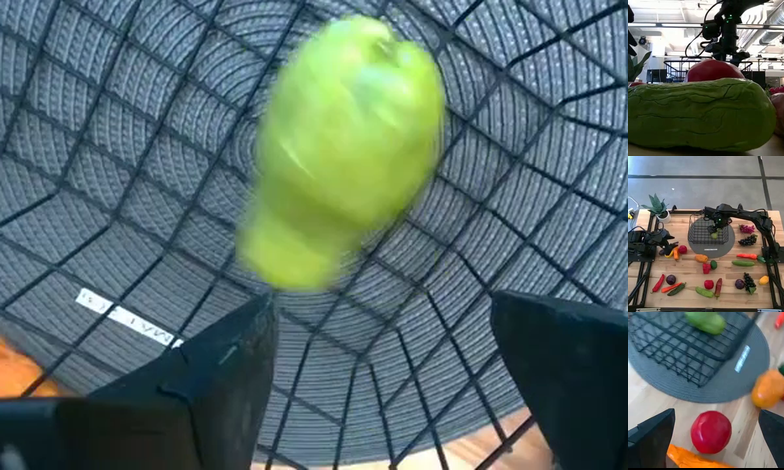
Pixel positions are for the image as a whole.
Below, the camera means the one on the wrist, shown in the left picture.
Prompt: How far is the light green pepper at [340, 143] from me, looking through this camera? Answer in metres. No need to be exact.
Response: about 0.14 m

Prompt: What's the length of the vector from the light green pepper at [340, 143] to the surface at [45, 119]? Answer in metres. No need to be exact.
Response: about 0.15 m

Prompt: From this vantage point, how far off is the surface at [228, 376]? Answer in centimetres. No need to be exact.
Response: about 7 cm

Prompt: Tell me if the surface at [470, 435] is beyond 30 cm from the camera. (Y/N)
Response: N

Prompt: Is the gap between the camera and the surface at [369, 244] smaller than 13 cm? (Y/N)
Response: N

